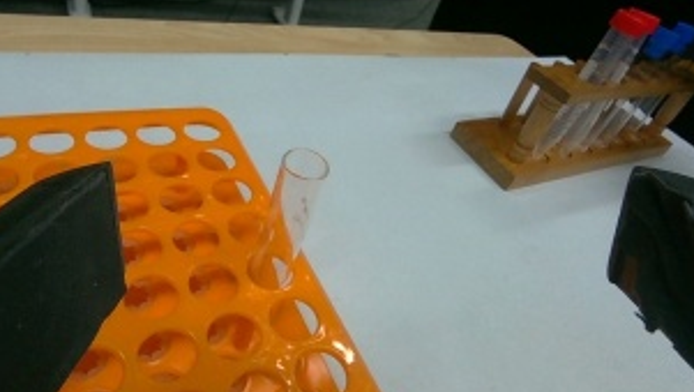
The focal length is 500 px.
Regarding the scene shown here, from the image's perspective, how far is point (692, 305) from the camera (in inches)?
2.91

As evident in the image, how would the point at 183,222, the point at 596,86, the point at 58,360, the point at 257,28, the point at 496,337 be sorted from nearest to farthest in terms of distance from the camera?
the point at 58,360 < the point at 183,222 < the point at 496,337 < the point at 596,86 < the point at 257,28

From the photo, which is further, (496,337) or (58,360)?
(496,337)

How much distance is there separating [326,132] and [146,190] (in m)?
0.177

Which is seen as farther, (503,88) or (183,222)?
(503,88)

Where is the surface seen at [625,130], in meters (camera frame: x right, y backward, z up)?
(0.266, -0.490, 0.064)

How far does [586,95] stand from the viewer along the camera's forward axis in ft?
1.102

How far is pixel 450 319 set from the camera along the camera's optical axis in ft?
0.883

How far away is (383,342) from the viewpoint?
245 millimetres

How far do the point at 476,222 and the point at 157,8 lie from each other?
1.708 meters

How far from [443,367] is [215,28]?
37.6 centimetres

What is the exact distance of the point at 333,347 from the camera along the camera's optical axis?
0.585ft

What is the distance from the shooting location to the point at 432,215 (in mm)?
328

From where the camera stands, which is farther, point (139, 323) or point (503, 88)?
point (503, 88)

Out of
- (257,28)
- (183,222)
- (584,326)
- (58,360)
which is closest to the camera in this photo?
(58,360)

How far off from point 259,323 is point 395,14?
2.408 meters

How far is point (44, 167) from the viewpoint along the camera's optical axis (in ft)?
0.650

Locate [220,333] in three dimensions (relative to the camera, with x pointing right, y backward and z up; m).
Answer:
(-0.044, -0.175, -0.048)

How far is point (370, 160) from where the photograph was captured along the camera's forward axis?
1.159ft

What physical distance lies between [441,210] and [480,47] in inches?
15.18

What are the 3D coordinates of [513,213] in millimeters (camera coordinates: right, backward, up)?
(115, -357, -12)

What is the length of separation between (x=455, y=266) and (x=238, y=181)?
0.142 metres

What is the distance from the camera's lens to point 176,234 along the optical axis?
19.4 centimetres
